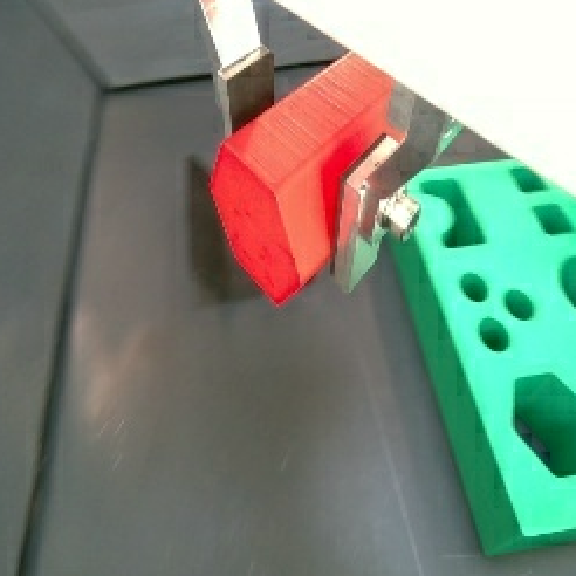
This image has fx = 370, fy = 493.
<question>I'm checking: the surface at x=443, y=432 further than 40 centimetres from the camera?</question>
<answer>no</answer>
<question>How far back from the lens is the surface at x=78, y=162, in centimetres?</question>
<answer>39.8 centimetres</answer>
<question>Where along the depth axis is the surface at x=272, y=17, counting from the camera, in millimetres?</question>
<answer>498 millimetres</answer>
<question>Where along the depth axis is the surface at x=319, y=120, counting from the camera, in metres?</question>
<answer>0.120 metres</answer>
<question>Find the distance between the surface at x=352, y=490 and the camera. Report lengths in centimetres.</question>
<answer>25.5 centimetres</answer>
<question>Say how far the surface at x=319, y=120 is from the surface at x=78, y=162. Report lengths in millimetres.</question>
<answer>375 millimetres</answer>
